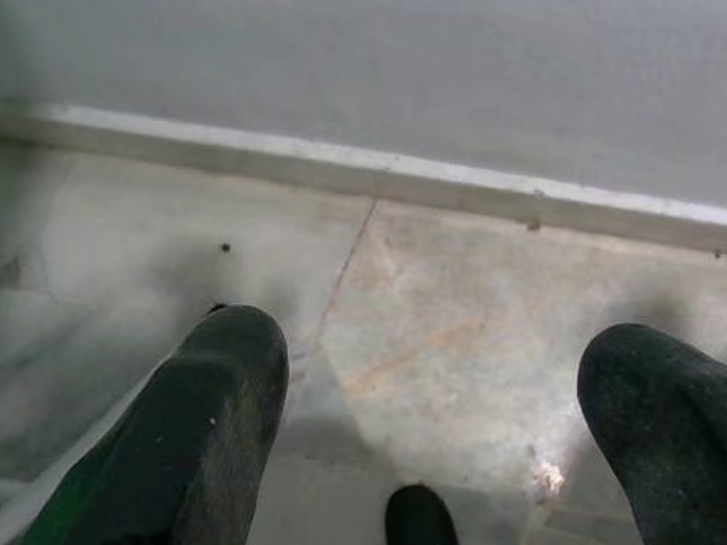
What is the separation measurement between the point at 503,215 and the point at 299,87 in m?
0.267

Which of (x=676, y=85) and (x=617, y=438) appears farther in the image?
(x=676, y=85)

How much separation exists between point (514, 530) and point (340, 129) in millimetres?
427

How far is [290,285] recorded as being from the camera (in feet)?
2.206

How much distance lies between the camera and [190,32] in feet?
1.506

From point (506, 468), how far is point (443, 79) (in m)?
0.389

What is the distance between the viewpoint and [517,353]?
639 mm

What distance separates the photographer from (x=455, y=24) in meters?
0.390

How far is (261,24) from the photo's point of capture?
1.421 ft

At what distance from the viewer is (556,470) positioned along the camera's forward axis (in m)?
0.611

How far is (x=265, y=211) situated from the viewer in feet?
2.270

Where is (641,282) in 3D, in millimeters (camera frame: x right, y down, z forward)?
(296, 11, 642)

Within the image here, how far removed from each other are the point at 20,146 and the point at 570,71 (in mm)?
717

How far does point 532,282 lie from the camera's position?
25.67 inches

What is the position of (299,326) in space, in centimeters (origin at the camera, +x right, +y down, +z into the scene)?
(-6.8, 5.8, 66.2)

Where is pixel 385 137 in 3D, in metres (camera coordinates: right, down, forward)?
(0.020, -0.122, 0.562)

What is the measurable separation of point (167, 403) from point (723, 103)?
0.446 m

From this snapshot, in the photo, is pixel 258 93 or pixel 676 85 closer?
pixel 676 85

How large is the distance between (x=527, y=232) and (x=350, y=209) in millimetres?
194

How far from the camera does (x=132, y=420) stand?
0.222 ft

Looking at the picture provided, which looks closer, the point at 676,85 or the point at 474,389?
the point at 676,85

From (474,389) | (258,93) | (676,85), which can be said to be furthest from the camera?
(474,389)

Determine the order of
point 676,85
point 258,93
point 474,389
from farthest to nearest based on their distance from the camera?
point 474,389, point 258,93, point 676,85
